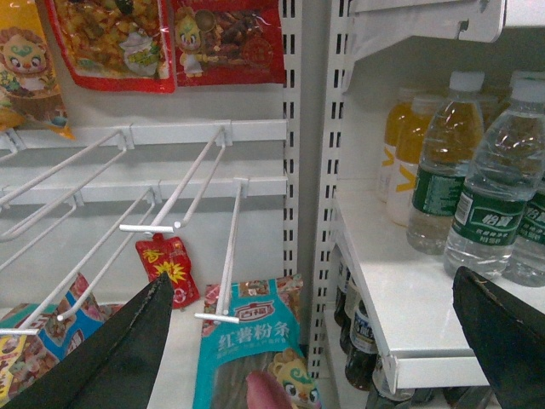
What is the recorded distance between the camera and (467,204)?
35.6 centimetres

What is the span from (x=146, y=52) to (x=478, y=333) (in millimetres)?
480

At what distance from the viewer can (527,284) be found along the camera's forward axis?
39.1cm

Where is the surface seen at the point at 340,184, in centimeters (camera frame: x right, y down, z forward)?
(10.6, -4.9, 60.7)

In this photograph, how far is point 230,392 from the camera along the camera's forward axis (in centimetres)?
49.7

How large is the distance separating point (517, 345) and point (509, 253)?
0.35 m

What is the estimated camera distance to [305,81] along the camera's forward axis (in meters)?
0.53

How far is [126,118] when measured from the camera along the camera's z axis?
51.6 cm

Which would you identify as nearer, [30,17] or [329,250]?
[30,17]

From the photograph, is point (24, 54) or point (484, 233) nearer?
point (484, 233)

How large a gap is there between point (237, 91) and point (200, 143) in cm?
9.8

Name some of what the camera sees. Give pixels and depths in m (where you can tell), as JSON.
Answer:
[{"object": "small red packet", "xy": [167, 269]}, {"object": "teal snack bag", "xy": [256, 349], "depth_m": 0.547}]

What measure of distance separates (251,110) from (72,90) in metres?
0.26

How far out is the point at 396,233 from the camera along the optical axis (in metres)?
0.49

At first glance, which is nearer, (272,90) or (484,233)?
(484,233)

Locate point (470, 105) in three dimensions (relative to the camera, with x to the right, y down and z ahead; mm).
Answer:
(203, -114, 363)

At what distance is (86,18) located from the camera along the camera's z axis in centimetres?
41.7

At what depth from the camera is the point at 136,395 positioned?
8.0 cm
